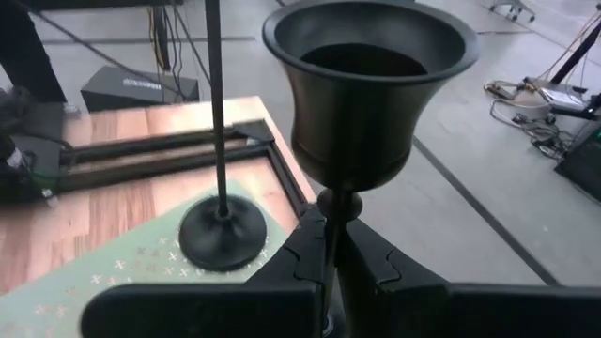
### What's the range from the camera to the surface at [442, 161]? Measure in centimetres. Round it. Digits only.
201

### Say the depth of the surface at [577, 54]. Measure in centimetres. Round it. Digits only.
263

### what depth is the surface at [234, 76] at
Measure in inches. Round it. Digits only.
89

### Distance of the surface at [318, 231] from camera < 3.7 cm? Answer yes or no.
no

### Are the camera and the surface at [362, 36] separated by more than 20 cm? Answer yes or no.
no

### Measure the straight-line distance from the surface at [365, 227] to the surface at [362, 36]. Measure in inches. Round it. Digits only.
2

